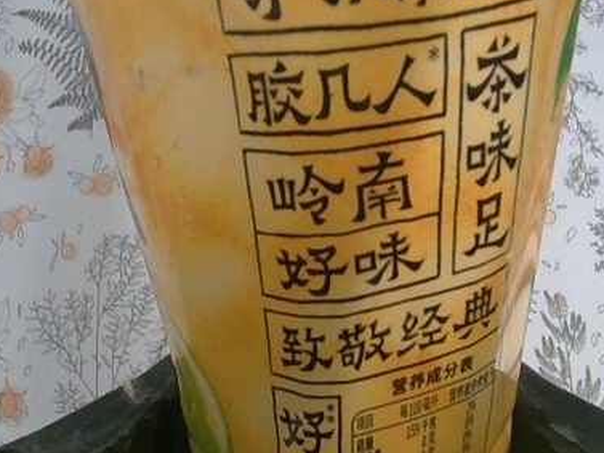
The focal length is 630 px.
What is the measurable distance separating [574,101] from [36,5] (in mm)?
320

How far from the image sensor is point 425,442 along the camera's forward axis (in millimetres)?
73

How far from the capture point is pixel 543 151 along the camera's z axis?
0.222ft

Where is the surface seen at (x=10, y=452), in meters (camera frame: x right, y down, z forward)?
(-0.035, 0.027, 0.076)

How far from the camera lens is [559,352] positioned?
11.90 inches

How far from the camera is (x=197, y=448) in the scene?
88mm

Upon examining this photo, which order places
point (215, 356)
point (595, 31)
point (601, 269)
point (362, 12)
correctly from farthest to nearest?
1. point (595, 31)
2. point (601, 269)
3. point (215, 356)
4. point (362, 12)

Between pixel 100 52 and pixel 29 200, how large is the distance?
0.336 metres

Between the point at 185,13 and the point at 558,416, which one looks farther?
the point at 558,416

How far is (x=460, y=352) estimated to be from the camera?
7.0 centimetres

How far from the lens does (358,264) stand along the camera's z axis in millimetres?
61

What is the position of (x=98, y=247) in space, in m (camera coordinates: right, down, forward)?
(-0.114, 0.012, 0.359)

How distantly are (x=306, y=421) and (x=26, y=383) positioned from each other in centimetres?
32.6

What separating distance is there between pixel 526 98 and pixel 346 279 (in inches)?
0.98

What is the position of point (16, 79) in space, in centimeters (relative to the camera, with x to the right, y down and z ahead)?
(-17.0, -8.8, 39.1)

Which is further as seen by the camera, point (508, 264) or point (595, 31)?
point (595, 31)

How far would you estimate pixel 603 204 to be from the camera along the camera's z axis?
0.312 meters

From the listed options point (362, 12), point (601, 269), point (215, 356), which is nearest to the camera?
point (362, 12)

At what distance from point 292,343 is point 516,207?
1.11 inches

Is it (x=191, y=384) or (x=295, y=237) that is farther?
(x=191, y=384)

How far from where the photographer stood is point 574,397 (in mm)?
95

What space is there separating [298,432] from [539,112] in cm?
4.4

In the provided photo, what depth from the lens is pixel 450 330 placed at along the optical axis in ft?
0.222
